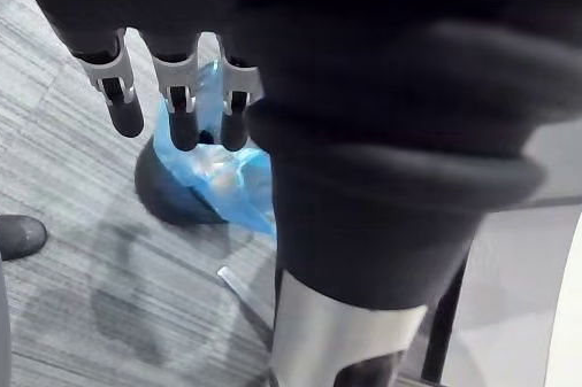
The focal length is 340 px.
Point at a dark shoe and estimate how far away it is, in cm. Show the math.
Position in the image: (20, 233)
Edge pixels: (14, 215), (27, 255)
Size in the image = sqrt((27 - 14)^2 + (255 - 215)^2) = 42 px
True size: about 6.0 cm
Distance = focal length * true size / size in the image = 340 * 6.0 / 42 = 48.6 cm
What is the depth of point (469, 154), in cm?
6.8
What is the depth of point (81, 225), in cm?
55.7
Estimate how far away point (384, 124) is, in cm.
6.8
